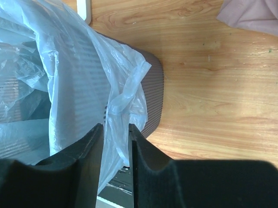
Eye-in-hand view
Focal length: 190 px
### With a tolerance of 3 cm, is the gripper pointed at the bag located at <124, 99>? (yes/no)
yes

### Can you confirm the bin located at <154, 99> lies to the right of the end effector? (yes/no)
yes

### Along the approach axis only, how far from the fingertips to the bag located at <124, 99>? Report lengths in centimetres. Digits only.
3.9

